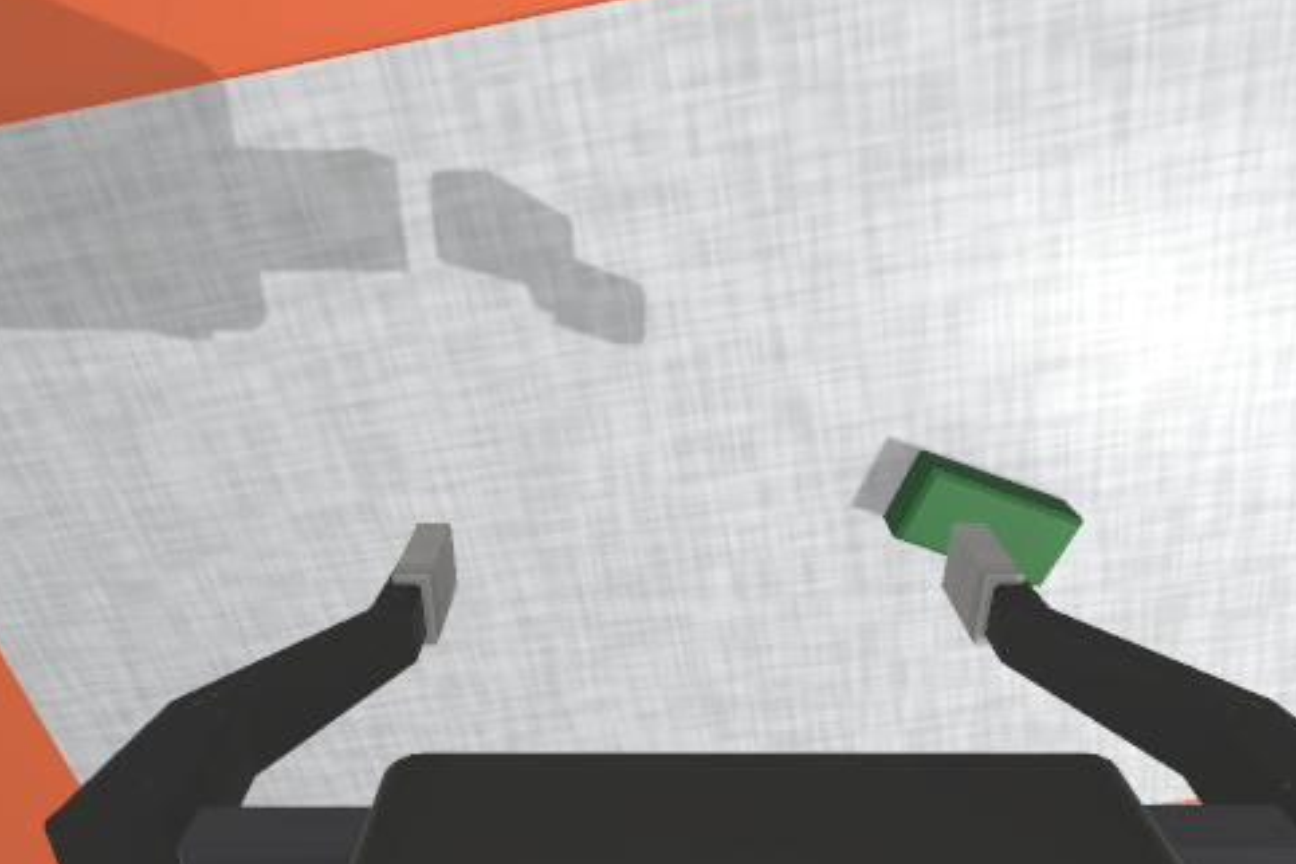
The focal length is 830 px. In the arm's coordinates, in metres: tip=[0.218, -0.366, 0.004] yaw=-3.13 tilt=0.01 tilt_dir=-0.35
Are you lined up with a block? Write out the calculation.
Block: at (988, 500)
Going straight down, the gripper lands at: (686, 397)
Offset right in the image ≈ 0.077 m
Offset up in the image ≈ -0.022 m
Image right, in the arm's axes = (cos(yaw), sin(yaw)) = (cos(-3.13), sin(-3.13)) = (-1.000, -0.012)
Image up, in the arm's axes = (-sin(yaw), cos(yaw)) = (0.012, -1.000)
Move = offset right × image right + offset up × image up = 0.077 × (-1.000, -0.012) + (-0.022) × (0.012, -1.000) = (-0.077, 0.021) m
New position = tip + move = (0.218, -0.366) + (-0.077, 0.021) = (0.141, -0.345) m
Distance to move = √((-0.077)² + 0.021²) = 0.080 m
Lined up (within 0.02 m)? 0.080 ≥ 0.02, so no
